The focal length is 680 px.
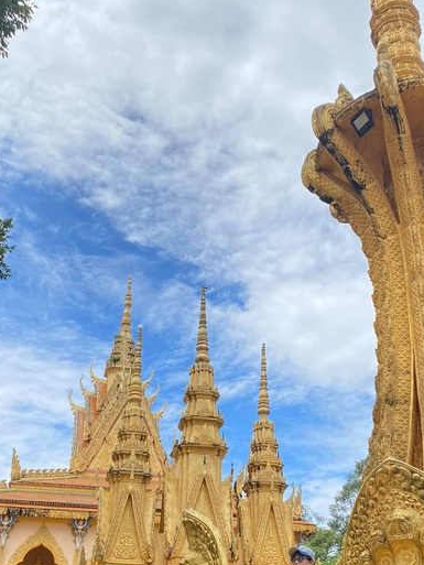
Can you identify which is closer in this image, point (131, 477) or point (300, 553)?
point (300, 553)

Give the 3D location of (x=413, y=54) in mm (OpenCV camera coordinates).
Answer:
(2316, -2604, 7927)

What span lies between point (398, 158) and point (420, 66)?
5.16 ft

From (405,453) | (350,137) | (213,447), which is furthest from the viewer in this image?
(213,447)

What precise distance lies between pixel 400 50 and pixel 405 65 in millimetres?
277

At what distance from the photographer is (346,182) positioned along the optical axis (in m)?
7.65

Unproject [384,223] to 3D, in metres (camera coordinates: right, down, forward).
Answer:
(1.79, -0.61, 7.05)

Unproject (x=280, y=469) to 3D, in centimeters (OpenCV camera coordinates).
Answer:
(184, 505, 1809)

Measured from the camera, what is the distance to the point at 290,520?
53.5 feet

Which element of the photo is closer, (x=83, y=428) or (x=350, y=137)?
(x=350, y=137)

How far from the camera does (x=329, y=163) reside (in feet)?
25.3

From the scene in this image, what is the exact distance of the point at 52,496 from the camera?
2454 cm

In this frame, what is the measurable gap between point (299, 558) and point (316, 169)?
4.85 metres

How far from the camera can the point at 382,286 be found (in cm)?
702

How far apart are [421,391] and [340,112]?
311 centimetres

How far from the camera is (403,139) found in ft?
22.6

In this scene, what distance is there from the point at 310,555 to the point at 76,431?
96.4 feet

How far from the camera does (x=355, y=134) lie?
24.2ft

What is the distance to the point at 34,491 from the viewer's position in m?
24.7

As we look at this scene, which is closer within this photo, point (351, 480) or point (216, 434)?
point (216, 434)

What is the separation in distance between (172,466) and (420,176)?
565 inches

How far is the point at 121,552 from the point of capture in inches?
498

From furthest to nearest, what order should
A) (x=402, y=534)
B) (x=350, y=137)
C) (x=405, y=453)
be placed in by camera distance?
1. (x=350, y=137)
2. (x=405, y=453)
3. (x=402, y=534)
